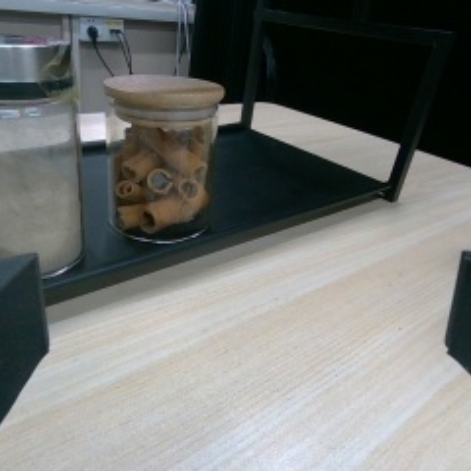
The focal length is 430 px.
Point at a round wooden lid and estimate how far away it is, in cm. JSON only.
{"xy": [150, 93], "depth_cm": 26.9}
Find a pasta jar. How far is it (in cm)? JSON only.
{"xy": [161, 120], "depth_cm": 27.7}
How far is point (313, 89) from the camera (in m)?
1.223
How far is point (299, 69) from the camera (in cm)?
125.8
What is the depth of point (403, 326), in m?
0.267
